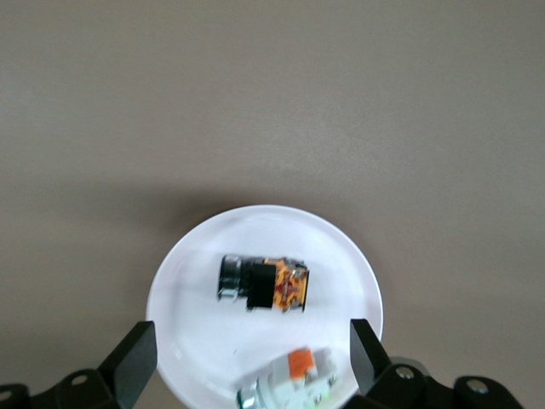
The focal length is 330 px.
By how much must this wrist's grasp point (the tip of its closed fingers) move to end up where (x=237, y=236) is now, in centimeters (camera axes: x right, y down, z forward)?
(-1.9, -3.5, 9.9)

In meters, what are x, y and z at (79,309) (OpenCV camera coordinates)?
(-0.161, 0.086, 0.270)

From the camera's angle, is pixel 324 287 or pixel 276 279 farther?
pixel 324 287

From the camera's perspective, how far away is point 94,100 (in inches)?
10.08

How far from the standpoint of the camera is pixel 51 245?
26.5cm

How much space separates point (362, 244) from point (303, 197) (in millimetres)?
64

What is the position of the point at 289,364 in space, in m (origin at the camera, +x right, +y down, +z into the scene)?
(0.012, 0.129, 0.267)

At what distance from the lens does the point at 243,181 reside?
26.6cm

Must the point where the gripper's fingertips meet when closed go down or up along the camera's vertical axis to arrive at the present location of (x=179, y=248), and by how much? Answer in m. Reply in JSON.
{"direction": "up", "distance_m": 0.027}

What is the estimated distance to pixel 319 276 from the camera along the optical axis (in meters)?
0.270

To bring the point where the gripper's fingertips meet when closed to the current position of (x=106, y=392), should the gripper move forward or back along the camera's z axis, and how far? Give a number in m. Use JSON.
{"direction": "back", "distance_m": 0.068}

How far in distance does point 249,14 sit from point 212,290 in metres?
0.220

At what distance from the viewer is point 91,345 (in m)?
0.273

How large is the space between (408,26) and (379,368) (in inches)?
10.03

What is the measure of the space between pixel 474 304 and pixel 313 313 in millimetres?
140

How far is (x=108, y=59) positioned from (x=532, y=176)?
1.167 feet

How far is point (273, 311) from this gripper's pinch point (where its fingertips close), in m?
0.112

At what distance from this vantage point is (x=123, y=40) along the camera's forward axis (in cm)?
25.3

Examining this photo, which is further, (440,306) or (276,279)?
(440,306)

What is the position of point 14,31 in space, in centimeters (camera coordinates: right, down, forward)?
(-19.8, -13.3, 25.0)

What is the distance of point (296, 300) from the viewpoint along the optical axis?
24.8 centimetres

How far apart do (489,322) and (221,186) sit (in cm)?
25.7

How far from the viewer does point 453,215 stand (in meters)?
0.273

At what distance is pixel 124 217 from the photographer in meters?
0.265
